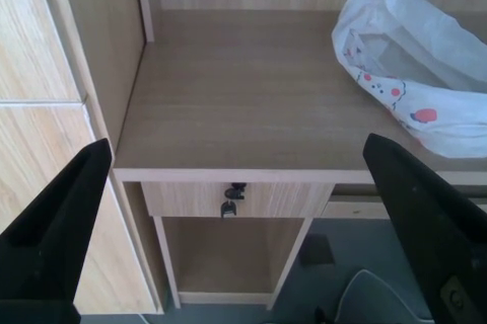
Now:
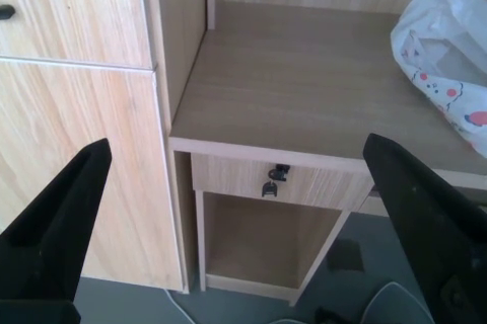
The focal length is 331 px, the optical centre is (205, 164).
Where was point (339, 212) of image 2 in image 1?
[302, 219]
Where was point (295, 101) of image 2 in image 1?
[245, 113]
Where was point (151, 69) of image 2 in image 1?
[80, 101]
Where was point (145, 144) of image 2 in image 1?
hidden
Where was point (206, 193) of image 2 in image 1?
[164, 218]
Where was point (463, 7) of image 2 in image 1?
[396, 2]
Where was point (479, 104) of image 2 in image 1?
[422, 102]
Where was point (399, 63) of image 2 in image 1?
[343, 64]
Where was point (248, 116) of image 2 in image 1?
[197, 135]
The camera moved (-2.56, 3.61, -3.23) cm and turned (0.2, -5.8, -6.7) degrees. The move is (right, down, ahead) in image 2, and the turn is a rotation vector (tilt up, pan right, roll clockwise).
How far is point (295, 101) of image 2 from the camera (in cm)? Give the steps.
Match in image 1: (245, 113)
Lens distortion: small
With the camera's turn undone = (245, 113) rotated by (-0.2, 5.8, 6.7) degrees = (285, 120)
Disparity in y = 120 - 101 = 19 px
Pixels from centre = 120 - 164 = -44 px
Depth = (focal length * move down - pixels from centre * move ahead) / disparity = (331 * 3.61 - (-44) * (-3.23)) / 19 = (1194.91 - 142.12) / 19 = 1052.79 / 19 = 55.4 cm
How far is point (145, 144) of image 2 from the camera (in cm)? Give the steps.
Match in image 1: hidden, so can't triangulate
Depth ≈ 51.4 cm
